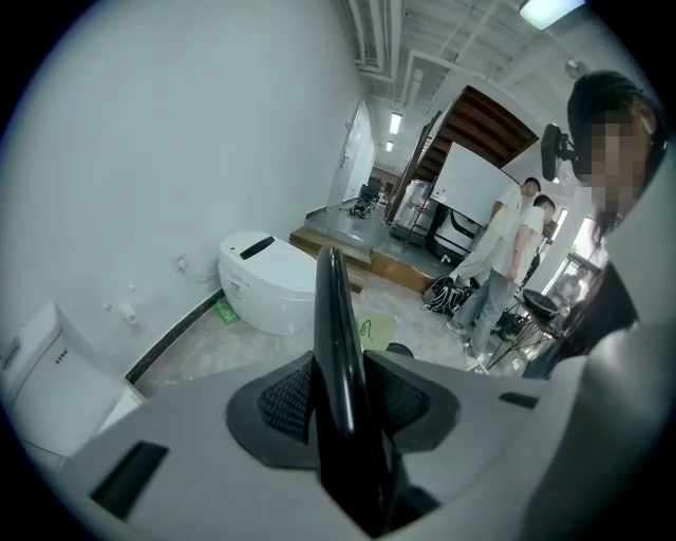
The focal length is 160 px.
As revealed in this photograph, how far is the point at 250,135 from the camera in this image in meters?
0.726

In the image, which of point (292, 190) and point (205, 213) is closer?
point (205, 213)

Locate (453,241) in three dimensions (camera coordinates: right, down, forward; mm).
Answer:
(1968, -552, 2443)

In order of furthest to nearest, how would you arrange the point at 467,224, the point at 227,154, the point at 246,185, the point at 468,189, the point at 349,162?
the point at 349,162, the point at 467,224, the point at 468,189, the point at 246,185, the point at 227,154

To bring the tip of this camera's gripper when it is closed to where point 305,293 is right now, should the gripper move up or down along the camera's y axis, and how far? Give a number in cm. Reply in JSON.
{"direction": "down", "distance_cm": 5.0}

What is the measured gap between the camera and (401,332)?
1.376 m

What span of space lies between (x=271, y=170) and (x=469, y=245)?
3.161m

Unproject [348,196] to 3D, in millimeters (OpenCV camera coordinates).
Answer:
(183, -2169, 4236)

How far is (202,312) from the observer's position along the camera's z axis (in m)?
0.891

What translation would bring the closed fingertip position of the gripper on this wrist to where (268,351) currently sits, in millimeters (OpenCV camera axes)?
(-465, 442, 784)

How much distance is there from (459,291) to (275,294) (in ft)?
6.345

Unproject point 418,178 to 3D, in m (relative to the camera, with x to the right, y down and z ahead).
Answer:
(1.694, -2.084, 3.002)

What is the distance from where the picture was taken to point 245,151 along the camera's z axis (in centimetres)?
76.2

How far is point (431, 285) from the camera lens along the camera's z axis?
72.80 inches

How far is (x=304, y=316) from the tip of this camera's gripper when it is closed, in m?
0.888

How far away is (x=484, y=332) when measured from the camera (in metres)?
1.164

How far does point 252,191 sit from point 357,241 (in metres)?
1.411

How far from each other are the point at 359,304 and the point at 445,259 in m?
1.810

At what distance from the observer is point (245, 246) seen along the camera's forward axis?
792mm

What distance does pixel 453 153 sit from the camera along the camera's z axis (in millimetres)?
1640

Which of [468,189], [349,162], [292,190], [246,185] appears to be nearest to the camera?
[246,185]

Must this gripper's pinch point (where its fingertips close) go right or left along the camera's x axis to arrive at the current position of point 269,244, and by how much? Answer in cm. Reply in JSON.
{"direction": "left", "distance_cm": 45.6}

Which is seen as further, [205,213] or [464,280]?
[464,280]

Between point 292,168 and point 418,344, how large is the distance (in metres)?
2.027

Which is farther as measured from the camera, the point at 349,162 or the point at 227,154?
the point at 349,162

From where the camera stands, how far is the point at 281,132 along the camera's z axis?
948mm

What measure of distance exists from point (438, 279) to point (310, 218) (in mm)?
1942
